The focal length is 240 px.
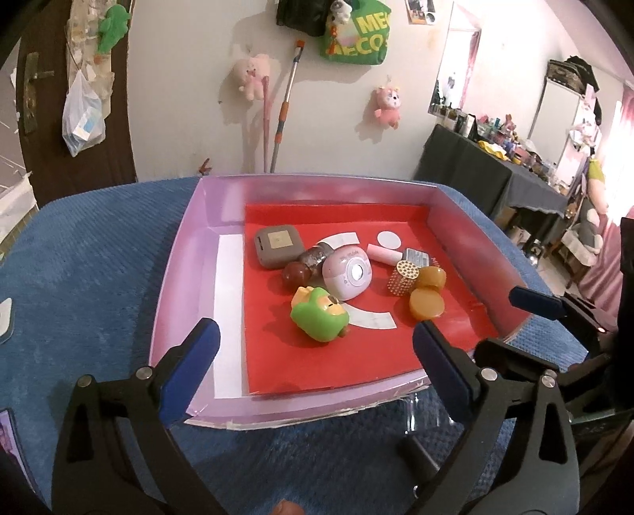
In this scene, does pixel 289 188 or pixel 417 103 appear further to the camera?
pixel 417 103

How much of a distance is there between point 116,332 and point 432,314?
0.962ft

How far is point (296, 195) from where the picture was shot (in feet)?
0.912

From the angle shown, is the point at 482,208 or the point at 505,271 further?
the point at 482,208

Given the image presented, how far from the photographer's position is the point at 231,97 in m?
0.994

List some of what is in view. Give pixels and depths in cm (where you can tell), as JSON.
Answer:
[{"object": "brown ball", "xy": [296, 273], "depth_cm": 21.9}, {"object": "gold studded cylinder", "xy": [404, 279], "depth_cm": 22.8}, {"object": "cluttered black table", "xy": [495, 170], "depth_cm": 92.4}, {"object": "pink box", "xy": [186, 254], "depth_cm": 18.5}, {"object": "cloth", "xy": [91, 254]}, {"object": "pink tube", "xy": [382, 254], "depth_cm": 26.6}]

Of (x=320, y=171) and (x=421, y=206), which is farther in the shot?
(x=320, y=171)

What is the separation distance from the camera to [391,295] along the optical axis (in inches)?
9.46

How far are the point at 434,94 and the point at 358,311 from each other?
5.176 ft

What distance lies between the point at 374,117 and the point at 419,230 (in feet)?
3.894

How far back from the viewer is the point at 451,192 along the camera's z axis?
49.2 centimetres

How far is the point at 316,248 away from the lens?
0.777 ft

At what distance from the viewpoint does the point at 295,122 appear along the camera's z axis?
1155 millimetres

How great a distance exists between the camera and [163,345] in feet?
0.368

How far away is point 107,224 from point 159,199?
0.091 meters

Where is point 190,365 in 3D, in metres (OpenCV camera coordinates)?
(-0.047, 0.043, 0.077)

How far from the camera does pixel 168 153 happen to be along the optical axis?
109.8 cm

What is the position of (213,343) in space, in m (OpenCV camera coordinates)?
(-0.046, 0.041, 0.101)
